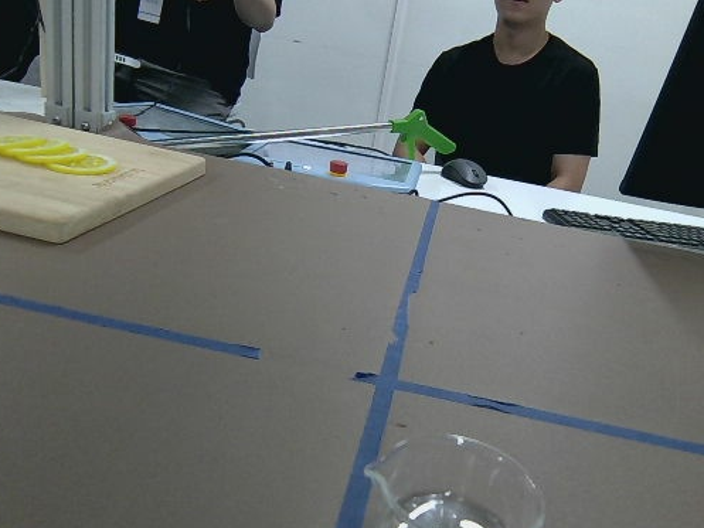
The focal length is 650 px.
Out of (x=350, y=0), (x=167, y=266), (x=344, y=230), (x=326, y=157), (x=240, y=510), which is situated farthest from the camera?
(x=350, y=0)

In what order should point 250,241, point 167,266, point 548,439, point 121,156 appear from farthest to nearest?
point 121,156
point 250,241
point 167,266
point 548,439

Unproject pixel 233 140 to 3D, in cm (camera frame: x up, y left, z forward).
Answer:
(20.3, 19.5, 110.2)

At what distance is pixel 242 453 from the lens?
0.928ft

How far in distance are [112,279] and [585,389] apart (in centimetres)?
29.9

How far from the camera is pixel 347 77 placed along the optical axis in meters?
2.567

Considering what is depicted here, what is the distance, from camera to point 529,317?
1.528 feet

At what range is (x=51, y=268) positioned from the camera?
1.390ft

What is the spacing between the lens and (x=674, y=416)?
0.365 m

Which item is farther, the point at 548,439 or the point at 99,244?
the point at 99,244

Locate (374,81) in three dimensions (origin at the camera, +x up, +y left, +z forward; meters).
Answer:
(0.704, -0.089, 2.556)

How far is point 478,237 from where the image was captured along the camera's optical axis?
62.8cm

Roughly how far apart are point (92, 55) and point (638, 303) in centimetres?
58.9

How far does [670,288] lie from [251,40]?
58.57 inches

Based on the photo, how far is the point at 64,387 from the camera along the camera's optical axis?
310 mm

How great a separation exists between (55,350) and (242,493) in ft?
0.457

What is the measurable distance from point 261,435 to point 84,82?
1.808 feet

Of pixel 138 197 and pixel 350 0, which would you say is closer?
pixel 138 197

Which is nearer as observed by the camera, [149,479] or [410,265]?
[149,479]

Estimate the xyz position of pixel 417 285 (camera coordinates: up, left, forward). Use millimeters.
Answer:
(-16, -49, 490)

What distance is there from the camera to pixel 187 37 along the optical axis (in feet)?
5.507

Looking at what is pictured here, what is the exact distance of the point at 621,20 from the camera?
233.0cm

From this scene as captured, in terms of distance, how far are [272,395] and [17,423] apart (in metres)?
0.111
